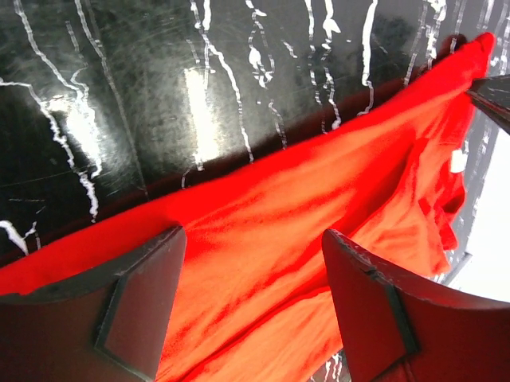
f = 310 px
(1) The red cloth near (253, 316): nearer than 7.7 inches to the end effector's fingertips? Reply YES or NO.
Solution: YES.
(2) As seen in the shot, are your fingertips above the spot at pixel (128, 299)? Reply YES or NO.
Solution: YES.
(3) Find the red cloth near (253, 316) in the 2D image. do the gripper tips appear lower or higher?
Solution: Higher.
